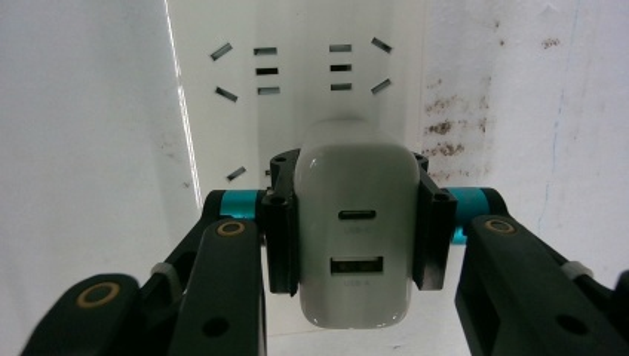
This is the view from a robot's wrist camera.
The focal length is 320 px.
(1) Estimate how far from the lens the white plastic USB charger block near <355, 245> is.
Solution: Around 0.082 metres.
(2) Estimate how far from the lens the surface at <77, 135> is.
Solution: Around 0.135 metres.
(3) Estimate how far from the lens the surface at <591, 289> is.
Solution: Around 0.062 metres.
(4) Estimate how far from the lens the surface at <439, 100> is.
Solution: Around 0.146 metres.
(5) Estimate how far from the lens the surface at <555, 238> is.
Solution: Around 0.176 metres.
(6) Estimate how far from the lens the surface at <172, 140> is.
Solution: Around 0.139 metres.
(7) Please tell me the depth of the surface at <214, 218> as seen from the camera.
Solution: Around 0.084 metres.
